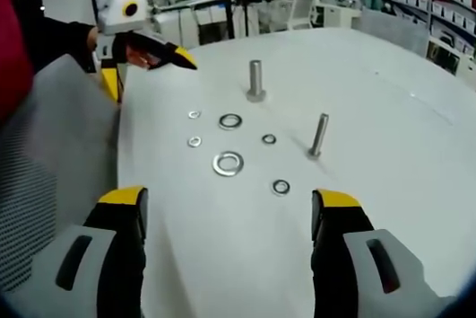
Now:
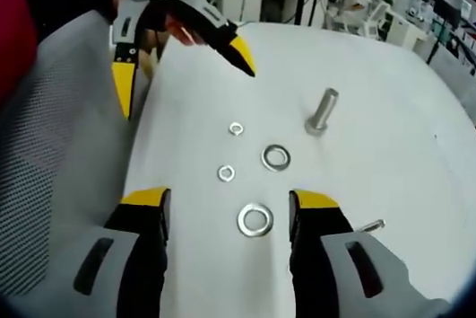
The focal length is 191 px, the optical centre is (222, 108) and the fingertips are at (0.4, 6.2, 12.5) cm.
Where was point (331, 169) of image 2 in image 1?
[277, 117]
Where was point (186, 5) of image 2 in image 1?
[140, 35]
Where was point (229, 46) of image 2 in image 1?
[175, 53]
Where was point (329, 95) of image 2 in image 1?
[253, 64]
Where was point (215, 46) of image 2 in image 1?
[165, 58]
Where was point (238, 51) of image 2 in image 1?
[181, 55]
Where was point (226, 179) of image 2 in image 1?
[195, 145]
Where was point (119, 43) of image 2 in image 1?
[103, 59]
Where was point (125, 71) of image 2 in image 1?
[111, 74]
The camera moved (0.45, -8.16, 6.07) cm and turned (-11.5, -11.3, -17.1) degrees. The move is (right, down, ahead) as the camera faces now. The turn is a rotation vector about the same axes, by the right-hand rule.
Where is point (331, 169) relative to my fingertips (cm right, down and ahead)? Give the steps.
In image 1: (277, 117)
Lens distortion: too large to triangulate
Depth by eye ≈ 19.6 cm
Right of the camera ≈ 13.2 cm
Down from the camera ≈ 7.4 cm
Offset = (right, down, depth) - fingertips = (13.2, 7.4, 19.6) - (0.4, 6.2, 12.5) = (12.8, 1.2, 7.1) cm
If I closed now, would that point be between the fingertips? no
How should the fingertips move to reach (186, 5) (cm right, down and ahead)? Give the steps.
In image 1: (140, 35)
Lens distortion: too large to triangulate
Depth by eye ≈ 19.5 cm
Right of the camera ≈ -4.1 cm
Down from the camera ≈ -11.8 cm
Offset = (right, down, depth) - fingertips = (-4.1, -11.8, 19.5) - (0.4, 6.2, 12.5) = (-4.5, -18.0, 7.0) cm
If I closed now, would that point be between the fingertips? no
